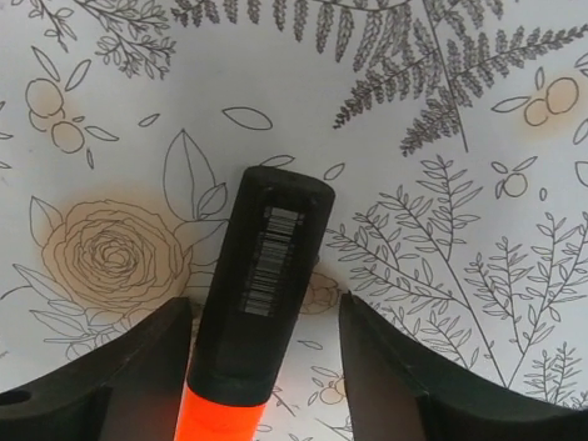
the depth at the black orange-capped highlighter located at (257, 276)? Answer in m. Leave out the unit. 0.130
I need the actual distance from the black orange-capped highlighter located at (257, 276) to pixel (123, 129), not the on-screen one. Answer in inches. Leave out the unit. 2.0
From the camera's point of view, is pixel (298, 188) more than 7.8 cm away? yep
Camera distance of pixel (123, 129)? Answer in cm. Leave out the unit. 12.2
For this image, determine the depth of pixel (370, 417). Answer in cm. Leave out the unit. 9.8
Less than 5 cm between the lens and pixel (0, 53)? nope
